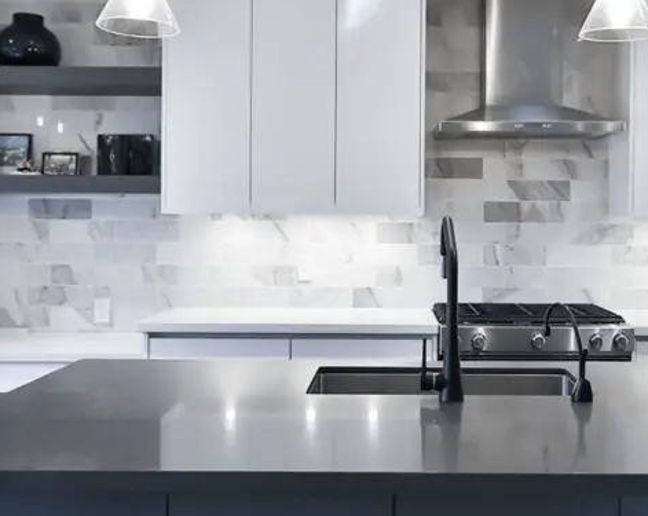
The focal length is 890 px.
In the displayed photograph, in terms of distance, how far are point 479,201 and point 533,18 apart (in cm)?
92

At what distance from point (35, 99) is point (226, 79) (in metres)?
1.08

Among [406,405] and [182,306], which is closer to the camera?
[406,405]

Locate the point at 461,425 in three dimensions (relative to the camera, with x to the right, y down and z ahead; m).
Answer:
(0.28, 0.34, 1.82)

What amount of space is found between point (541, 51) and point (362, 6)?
0.84 m

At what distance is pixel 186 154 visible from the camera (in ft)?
13.1

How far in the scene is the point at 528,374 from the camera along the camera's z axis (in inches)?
95.1

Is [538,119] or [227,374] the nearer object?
[227,374]

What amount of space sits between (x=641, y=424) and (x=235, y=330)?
2.25 metres

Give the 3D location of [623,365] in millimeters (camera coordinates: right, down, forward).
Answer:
(867, 310, 2523)

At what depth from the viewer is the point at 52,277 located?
14.8ft

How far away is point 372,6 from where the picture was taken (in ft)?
12.8

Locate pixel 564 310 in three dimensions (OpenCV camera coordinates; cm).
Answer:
(108, 23, 393)

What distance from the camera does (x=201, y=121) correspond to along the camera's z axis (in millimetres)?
3982

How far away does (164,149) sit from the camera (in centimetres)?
402

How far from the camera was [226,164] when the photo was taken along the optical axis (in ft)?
13.1

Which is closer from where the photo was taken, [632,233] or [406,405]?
[406,405]

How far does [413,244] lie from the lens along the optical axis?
4.36m

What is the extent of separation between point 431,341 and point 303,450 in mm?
2343

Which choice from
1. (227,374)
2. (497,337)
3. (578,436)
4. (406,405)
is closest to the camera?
(578,436)

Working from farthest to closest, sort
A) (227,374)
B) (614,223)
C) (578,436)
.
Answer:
1. (614,223)
2. (227,374)
3. (578,436)

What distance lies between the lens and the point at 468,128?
3904mm

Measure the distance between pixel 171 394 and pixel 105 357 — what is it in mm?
1935
